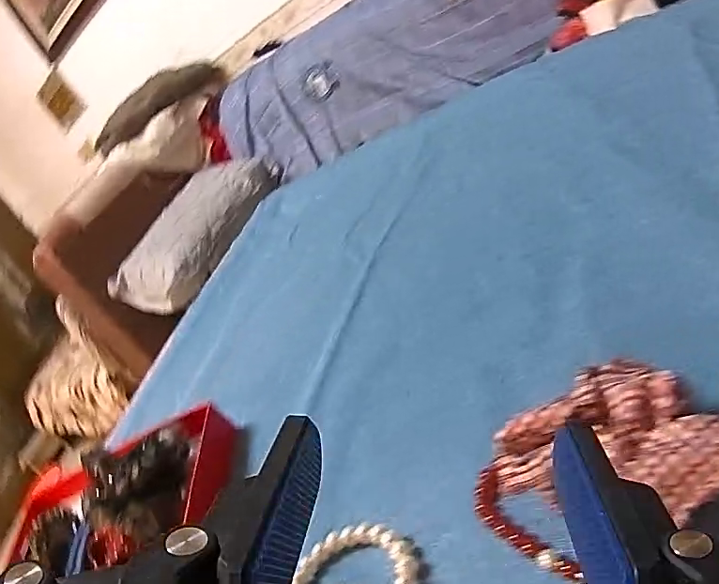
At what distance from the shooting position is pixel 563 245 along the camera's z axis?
0.324 meters

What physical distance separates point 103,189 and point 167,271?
0.478 metres

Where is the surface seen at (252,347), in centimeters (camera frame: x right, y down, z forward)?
(-9.2, 4.8, 49.1)

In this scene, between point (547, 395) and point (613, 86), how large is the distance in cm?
30.2

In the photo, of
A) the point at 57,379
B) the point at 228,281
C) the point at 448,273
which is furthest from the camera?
the point at 57,379

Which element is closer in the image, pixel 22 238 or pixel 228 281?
pixel 228 281

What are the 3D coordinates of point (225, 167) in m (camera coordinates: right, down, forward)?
(-0.496, -0.449, 2.044)

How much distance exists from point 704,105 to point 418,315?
0.801ft

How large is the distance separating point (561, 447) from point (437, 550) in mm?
144

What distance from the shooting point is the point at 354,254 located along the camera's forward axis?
1.634 ft

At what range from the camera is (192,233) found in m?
1.783

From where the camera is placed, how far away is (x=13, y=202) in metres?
3.550

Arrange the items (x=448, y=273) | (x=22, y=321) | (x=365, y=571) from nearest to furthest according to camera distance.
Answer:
1. (x=365, y=571)
2. (x=448, y=273)
3. (x=22, y=321)

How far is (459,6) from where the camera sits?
1457mm

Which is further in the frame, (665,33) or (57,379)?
(57,379)

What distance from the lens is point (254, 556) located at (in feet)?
0.262

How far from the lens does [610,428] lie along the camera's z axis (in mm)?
184

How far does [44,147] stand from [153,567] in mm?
3648

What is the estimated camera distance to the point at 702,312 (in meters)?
0.224

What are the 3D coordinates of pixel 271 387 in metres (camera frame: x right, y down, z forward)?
(-0.066, 0.070, 0.421)

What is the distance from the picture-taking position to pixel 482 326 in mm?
319

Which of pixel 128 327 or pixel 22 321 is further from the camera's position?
pixel 22 321

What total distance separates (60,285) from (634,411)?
1.983m
